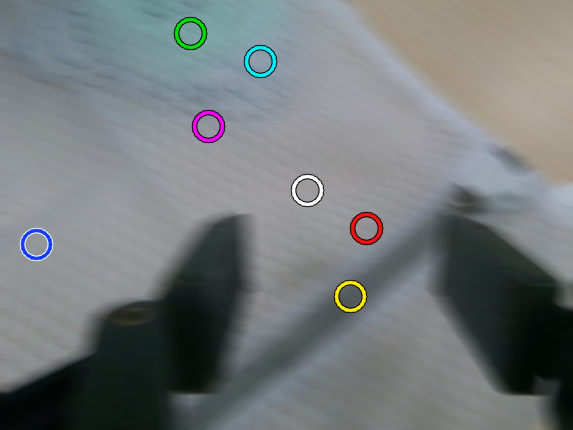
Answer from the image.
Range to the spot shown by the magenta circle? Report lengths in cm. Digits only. 18.9
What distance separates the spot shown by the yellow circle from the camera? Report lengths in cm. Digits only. 16.2
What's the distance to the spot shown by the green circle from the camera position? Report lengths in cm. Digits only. 19.5
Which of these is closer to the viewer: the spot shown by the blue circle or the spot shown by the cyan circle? spot shown by the blue circle
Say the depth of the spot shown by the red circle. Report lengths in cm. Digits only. 17.5
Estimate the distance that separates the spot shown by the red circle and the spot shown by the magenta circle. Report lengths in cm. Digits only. 8.9
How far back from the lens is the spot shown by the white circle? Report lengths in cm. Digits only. 18.1
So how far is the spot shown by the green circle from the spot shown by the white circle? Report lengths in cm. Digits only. 9.8
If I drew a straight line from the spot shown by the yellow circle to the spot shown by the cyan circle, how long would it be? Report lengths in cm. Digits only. 12.4
